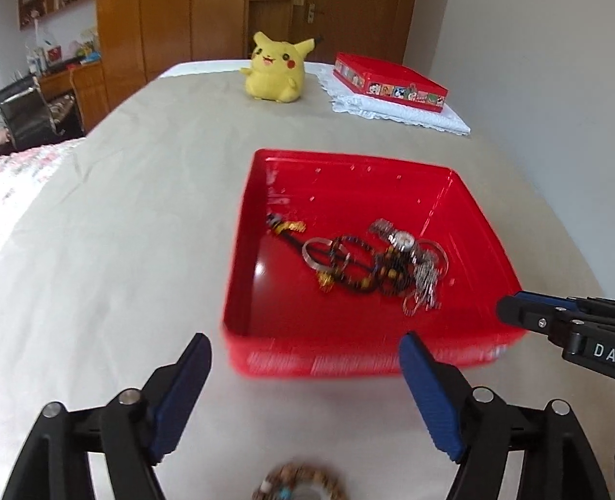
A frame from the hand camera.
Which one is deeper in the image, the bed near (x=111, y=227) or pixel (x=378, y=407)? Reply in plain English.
My answer is the bed near (x=111, y=227).
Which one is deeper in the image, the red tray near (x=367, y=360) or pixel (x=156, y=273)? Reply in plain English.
My answer is pixel (x=156, y=273).
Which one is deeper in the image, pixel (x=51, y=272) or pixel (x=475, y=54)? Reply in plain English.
My answer is pixel (x=475, y=54).
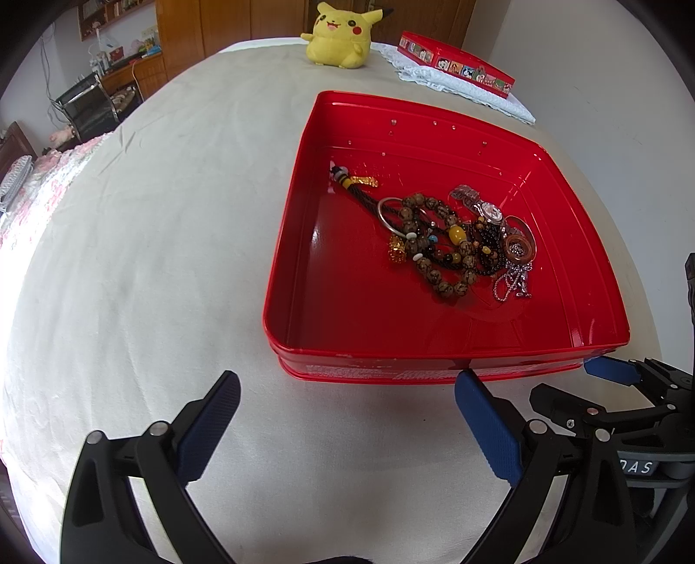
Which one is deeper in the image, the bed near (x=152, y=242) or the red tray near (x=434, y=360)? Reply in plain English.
My answer is the bed.
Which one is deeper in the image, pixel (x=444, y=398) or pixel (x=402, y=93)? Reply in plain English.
My answer is pixel (x=402, y=93).
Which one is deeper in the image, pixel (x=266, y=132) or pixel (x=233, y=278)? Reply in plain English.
My answer is pixel (x=266, y=132).
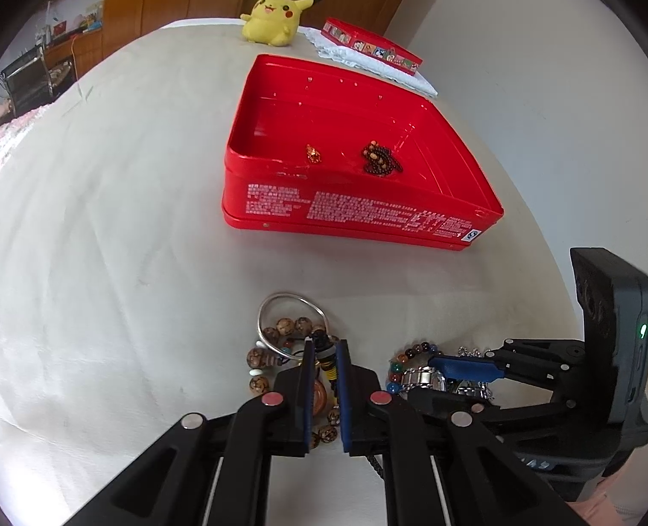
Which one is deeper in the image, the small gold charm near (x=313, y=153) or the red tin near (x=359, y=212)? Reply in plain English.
My answer is the small gold charm.
